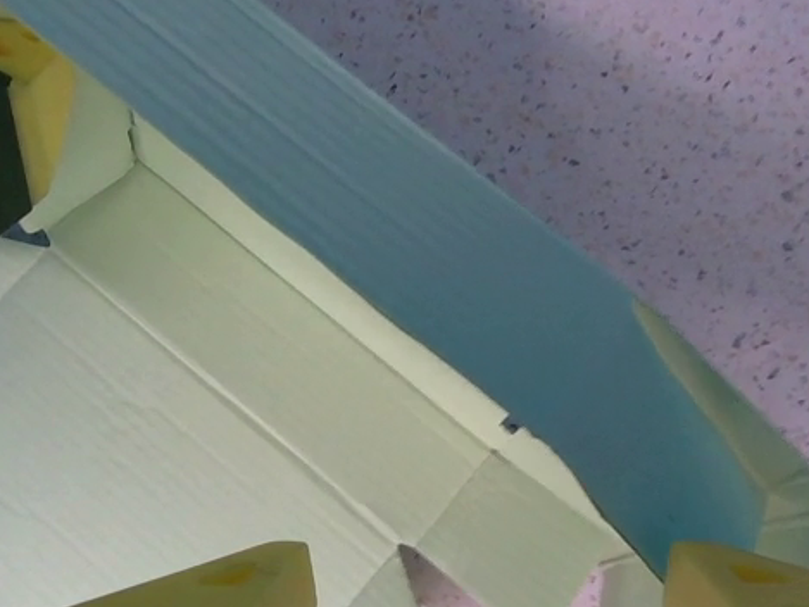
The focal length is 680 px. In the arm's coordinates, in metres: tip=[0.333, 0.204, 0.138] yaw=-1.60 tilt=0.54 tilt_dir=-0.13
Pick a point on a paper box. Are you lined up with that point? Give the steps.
Paper box: pixel (328, 347)
Where the gripper would land: (464, 468)
Gap right in the picture ≈ -0.042 m
Gap up in the picture ≈ 0.038 m
Picture right, in the arm's axes = (cos(yaw), sin(yaw)) = (cos(-1.60), sin(-1.60)) = (-0.029, -1.000)
Picture up, in the arm's axes = (-sin(yaw), cos(yaw)) = (1.000, -0.029)
Move = gap right × picture right + gap up × picture up = -0.042 × (-0.029, -1.000) + 0.038 × (1.000, -0.029) = (0.039, 0.041) m
Target = tip + move = (0.333, 0.204) + (0.039, 0.041) = (0.372, 0.245) m
Length of the move = √(0.039² + 0.041²) = 0.057 m
Lined up (within 0.02 m)? 0.057 ≥ 0.02, so no
